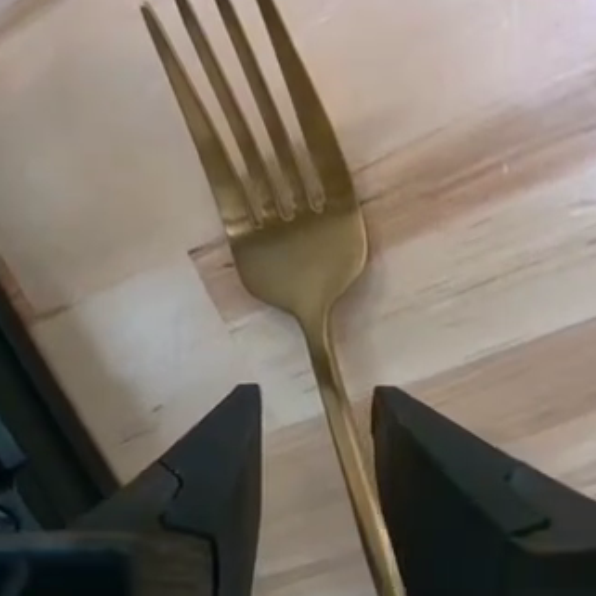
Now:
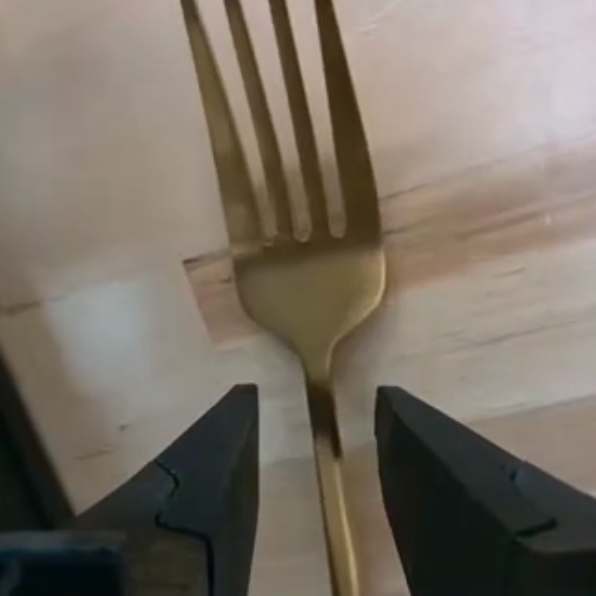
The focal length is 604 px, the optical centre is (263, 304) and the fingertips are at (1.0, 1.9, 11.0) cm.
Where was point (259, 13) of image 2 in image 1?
[215, 29]
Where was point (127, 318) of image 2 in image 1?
[146, 309]
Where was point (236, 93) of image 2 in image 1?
[209, 100]
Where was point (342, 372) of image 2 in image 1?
[340, 332]
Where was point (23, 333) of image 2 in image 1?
[58, 334]
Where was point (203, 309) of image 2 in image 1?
[211, 292]
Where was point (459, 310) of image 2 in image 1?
[439, 263]
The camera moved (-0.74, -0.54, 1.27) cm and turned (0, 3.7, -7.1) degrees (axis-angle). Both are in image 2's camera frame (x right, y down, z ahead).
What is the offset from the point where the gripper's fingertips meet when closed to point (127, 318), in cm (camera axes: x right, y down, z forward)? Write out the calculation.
Same point in image 1: (146, 309)
Lens distortion: small
Corrected for the turn = (146, 309) rotated by (0, -3.7, 7.1) degrees = (105, 292)
Parallax in y = 292 - 318 = -26 px
Pixels from centre = 292 - 304 = -12 px
Depth = (focal length * move down - pixels from centre * move ahead) / parallax = (604 * (-0.54) - (-12) * 1.27) / (-26) = (-326.16 - (-15.24)) / (-26) = -310.92 / (-26) = 12.0 cm
Right of the camera = (x - centre x) * depth / focal length = (127 - 263) * 12.0 / 604 = -2.7 cm
Down from the camera = (y - centre y) * depth / focal length = (318 - 304) * 12.0 / 604 = 0.3 cm
From the fingertips = (right, down, depth) - fingertips = (-2.7, 0.3, 12.0) - (1.0, 1.9, 11.0) = (-3.7, -1.6, 1.0) cm
Would closing now pinch that exact spot? no
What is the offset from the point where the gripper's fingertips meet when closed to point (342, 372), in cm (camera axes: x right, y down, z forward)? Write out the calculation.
Same point in image 1: (340, 332)
Lens distortion: small
Corrected for the turn = (340, 332) rotated by (0, -3.7, 7.1) degrees = (297, 339)
Parallax in x = 297 - 342 = -45 px
Pixels from centre = 297 - 263 = 34 px
Depth = (focal length * move right - pixels from centre * move ahead) / parallax = (604 * (-0.74) - 34 * 1.27) / (-45) = (-446.96 - 43.18) / (-45) = -490.14 / (-45) = 10.9 cm
Right of the camera = (x - centre x) * depth / focal length = (342 - 263) * 10.9 / 604 = 1.4 cm
Down from the camera = (y - centre y) * depth / focal length = (372 - 304) * 10.9 / 604 = 1.2 cm
From the fingertips = (right, down, depth) - fingertips = (1.4, 1.2, 10.9) - (1.0, 1.9, 11.0) = (0.4, -0.7, -0.1) cm
Would closing now pinch that exact spot? yes
